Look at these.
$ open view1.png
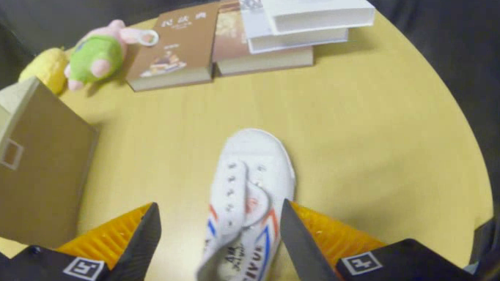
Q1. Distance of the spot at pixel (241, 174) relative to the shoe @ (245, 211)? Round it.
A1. 4 centimeters

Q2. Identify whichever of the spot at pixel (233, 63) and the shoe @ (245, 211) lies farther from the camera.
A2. The spot at pixel (233, 63)

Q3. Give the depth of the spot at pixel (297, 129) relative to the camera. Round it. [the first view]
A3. 33 centimeters

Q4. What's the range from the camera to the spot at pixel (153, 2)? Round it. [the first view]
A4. 61 centimeters

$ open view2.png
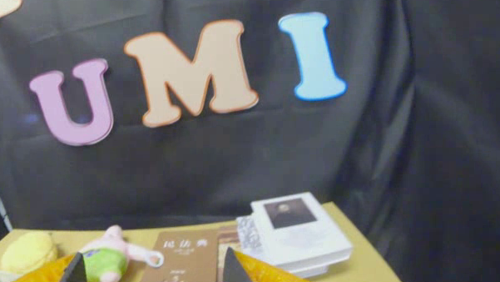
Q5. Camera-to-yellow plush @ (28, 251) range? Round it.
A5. 47 centimeters

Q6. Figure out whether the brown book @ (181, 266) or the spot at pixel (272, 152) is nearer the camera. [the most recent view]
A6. The brown book @ (181, 266)

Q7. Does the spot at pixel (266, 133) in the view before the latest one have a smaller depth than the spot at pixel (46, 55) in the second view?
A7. Yes

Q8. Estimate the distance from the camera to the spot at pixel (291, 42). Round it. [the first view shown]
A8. 34 centimeters

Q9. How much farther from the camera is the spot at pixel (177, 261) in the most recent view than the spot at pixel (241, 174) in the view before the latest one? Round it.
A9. 33 centimeters

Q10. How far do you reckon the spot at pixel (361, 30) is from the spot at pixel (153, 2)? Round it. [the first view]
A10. 64 centimeters

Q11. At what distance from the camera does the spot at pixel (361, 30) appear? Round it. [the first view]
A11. 40 centimeters

